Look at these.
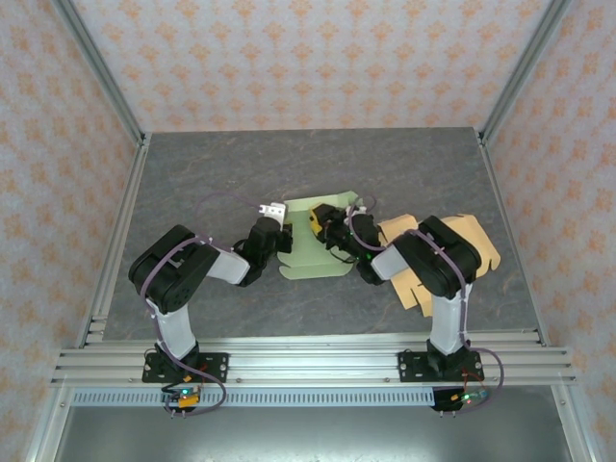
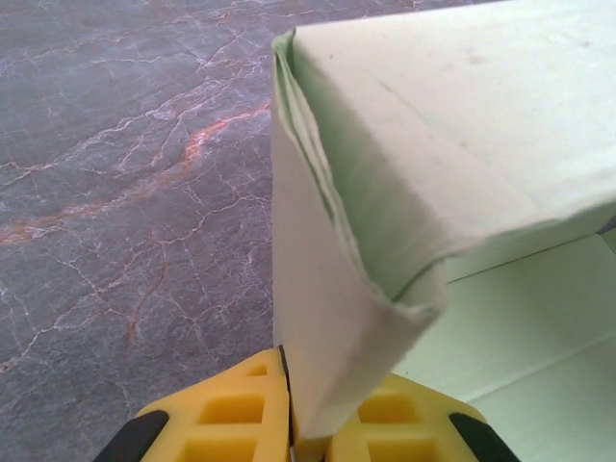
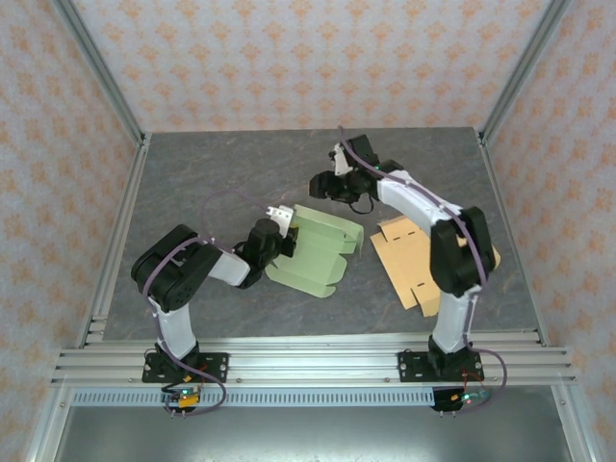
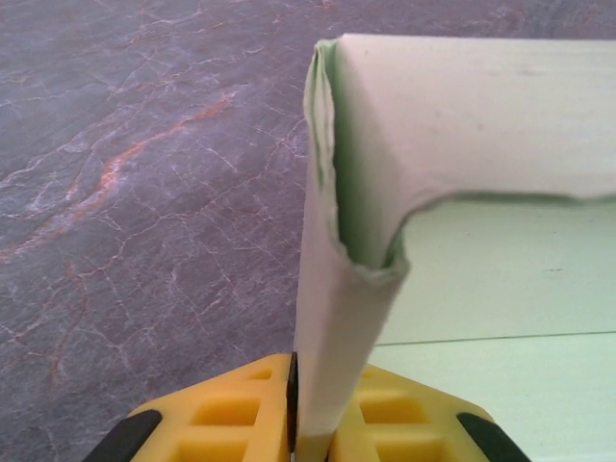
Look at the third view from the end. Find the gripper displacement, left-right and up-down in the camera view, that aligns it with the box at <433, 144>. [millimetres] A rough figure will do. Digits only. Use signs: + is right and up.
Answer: (+17, +60)
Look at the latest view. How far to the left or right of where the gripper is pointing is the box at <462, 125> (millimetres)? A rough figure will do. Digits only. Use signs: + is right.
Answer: +21
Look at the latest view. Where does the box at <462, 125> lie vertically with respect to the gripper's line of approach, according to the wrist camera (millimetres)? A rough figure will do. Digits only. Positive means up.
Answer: +62
